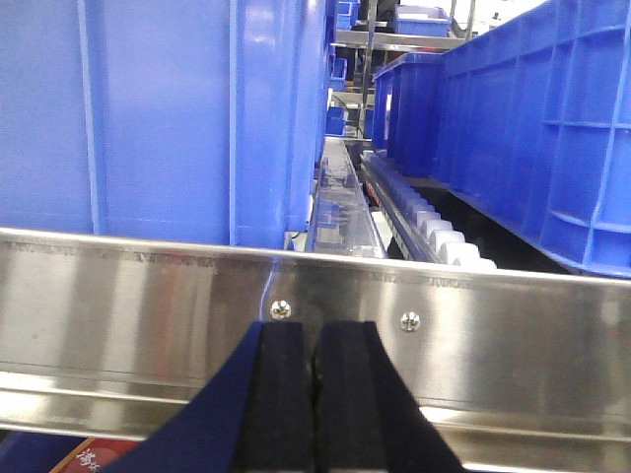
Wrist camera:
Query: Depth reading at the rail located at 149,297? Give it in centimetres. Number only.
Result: 23.4
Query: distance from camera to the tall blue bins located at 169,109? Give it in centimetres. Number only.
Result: 23.7
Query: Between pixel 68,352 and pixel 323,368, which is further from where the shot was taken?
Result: pixel 68,352
